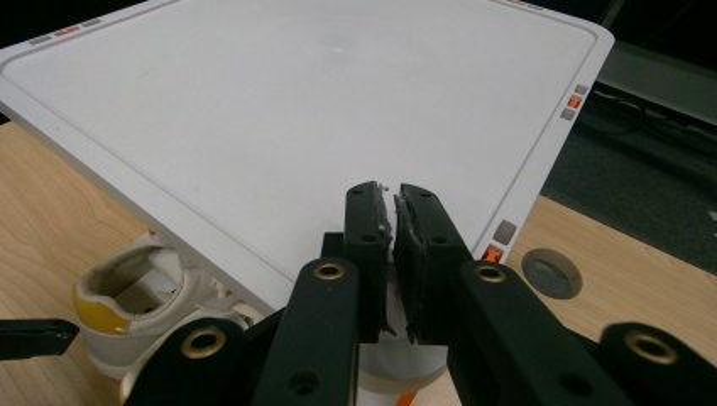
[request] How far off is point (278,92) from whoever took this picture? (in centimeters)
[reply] 17.0 centimeters, roughly.
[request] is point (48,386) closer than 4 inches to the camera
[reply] no
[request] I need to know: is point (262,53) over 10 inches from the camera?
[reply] no
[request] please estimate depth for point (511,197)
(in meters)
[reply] The depth is 0.128 meters.
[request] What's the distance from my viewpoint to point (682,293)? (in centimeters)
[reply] 30.4 centimeters, roughly.
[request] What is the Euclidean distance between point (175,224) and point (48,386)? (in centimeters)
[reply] My estimate is 22.0 centimeters.
